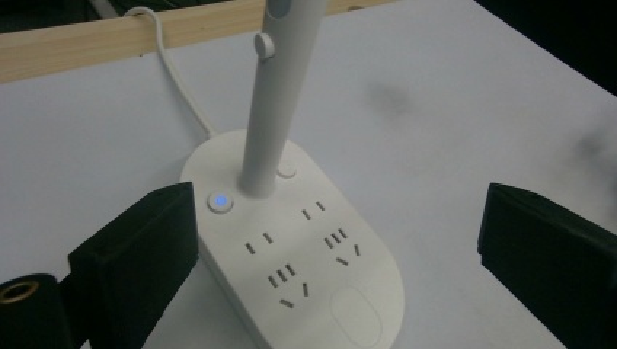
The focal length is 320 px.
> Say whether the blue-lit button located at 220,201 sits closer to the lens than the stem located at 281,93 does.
no
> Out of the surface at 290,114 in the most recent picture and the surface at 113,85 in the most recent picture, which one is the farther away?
Farther: the surface at 113,85 in the most recent picture
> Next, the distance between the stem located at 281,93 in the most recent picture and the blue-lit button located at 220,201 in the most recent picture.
About 3.6 inches.
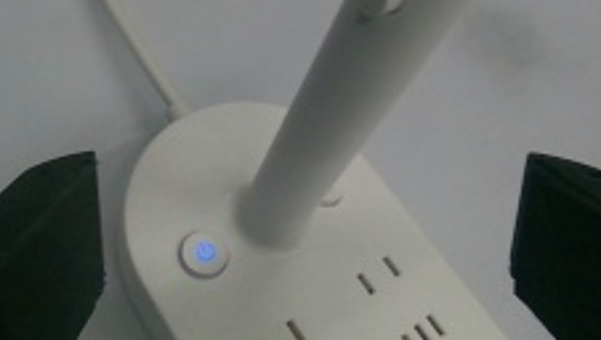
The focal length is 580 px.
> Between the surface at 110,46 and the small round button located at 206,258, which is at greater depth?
The surface at 110,46, it's more distant.
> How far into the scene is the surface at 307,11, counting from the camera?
Around 12.0 inches.
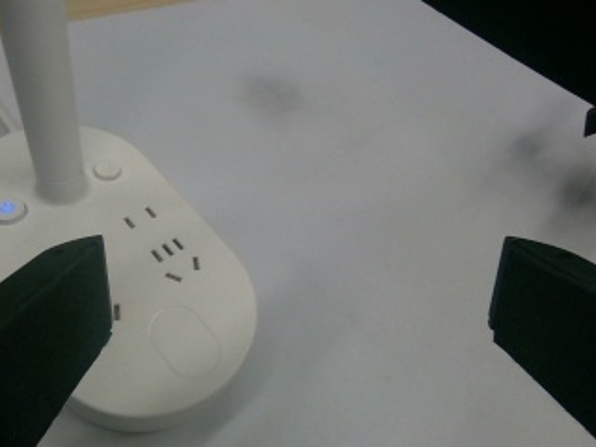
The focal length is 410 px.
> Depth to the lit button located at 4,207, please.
About 7.1 inches from the camera.
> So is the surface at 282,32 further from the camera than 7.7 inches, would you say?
yes
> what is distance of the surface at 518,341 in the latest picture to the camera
I'd estimate 3.4 inches.
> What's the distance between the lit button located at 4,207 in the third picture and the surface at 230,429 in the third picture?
Roughly 5.9 inches in a straight line.
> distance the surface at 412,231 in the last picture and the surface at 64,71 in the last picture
Straight line: 9.8 inches.
